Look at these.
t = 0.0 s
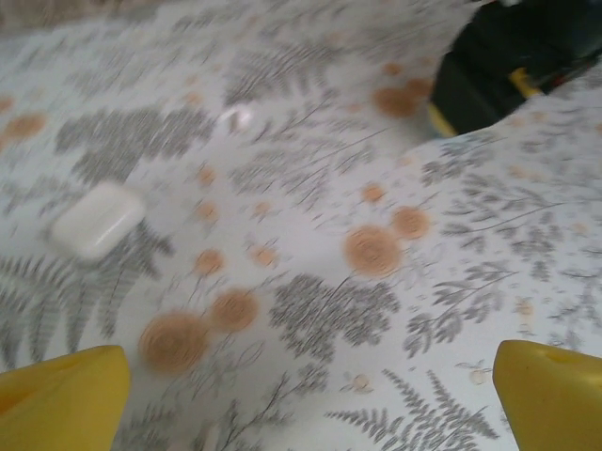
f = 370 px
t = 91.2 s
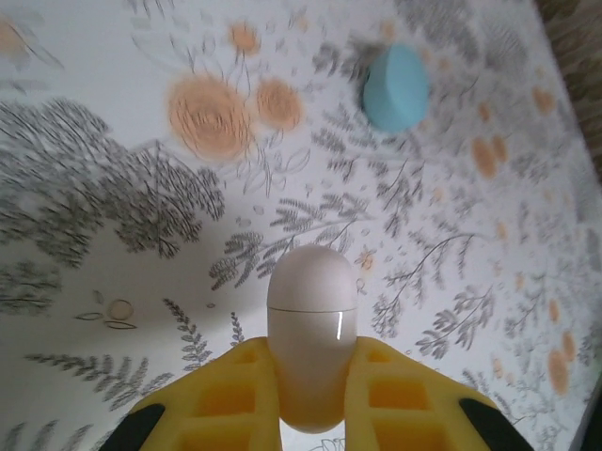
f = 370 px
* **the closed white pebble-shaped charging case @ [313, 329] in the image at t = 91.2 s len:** 0.042 m.
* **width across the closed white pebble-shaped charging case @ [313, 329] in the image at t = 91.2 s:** 0.020 m.
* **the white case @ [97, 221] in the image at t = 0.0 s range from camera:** 0.244 m.
